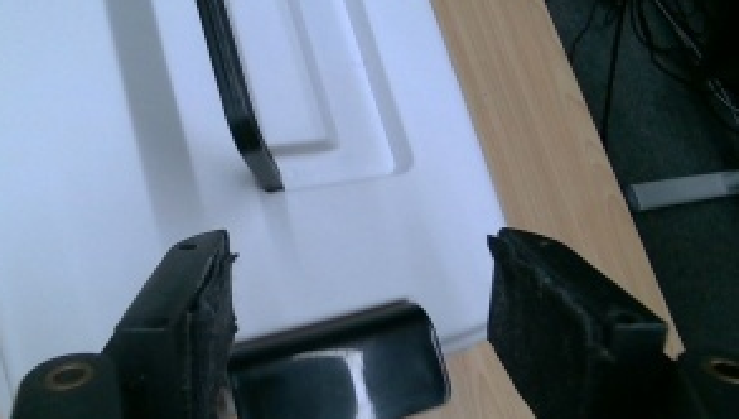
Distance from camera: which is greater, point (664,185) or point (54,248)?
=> point (664,185)
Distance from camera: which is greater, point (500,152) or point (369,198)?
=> point (500,152)
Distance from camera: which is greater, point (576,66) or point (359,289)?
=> point (576,66)
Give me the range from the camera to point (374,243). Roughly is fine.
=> approx. 19cm
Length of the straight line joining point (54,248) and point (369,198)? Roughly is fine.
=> approx. 10cm
